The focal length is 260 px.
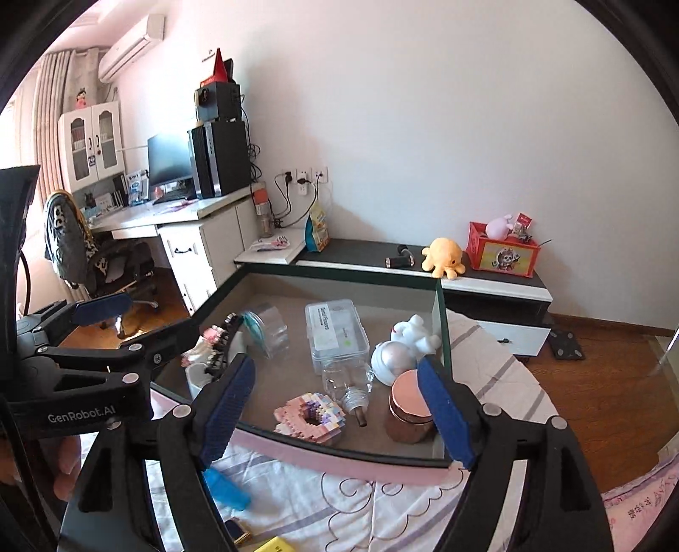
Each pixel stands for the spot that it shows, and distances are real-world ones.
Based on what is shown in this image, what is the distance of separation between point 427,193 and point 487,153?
384 millimetres

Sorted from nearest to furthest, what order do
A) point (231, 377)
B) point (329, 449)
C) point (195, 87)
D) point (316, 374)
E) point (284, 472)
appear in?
point (231, 377), point (329, 449), point (284, 472), point (316, 374), point (195, 87)

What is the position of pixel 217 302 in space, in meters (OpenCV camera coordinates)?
(-0.154, 0.015, 0.319)

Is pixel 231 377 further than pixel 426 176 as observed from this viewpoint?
No

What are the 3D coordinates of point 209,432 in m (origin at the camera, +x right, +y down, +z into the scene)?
(-0.038, 0.043, 0.065)

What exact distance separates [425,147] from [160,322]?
1.887m

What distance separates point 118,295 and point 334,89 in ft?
4.248

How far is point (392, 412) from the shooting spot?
0.610 ft

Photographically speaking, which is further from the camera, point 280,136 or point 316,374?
point 280,136

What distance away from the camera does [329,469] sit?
0.559 ft

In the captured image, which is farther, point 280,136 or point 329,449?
point 280,136

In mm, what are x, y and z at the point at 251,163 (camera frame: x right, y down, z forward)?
(-472, -719, 1303)

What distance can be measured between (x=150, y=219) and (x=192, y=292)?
1.423 ft

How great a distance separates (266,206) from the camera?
129.0 cm

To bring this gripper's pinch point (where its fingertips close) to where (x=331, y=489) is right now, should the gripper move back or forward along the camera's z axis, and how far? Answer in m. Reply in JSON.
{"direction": "forward", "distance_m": 0.037}

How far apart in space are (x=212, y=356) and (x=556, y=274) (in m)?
1.689

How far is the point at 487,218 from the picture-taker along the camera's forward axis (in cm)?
112.4

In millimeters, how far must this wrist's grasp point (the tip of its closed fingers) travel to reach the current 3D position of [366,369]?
139

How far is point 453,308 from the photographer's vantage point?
3.388 ft

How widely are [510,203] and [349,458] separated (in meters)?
1.364

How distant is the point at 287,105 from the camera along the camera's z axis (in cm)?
108.2

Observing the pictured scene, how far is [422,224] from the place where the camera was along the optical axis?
1.249m

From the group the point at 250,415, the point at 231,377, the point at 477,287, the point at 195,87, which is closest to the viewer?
the point at 231,377

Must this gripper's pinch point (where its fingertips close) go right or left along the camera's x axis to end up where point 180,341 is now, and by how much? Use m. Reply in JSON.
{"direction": "left", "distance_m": 0.085}

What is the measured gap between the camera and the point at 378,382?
9.91 inches

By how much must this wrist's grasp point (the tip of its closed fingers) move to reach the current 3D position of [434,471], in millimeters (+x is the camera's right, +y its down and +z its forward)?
(67, 87, 9)

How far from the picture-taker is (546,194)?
3.088 ft
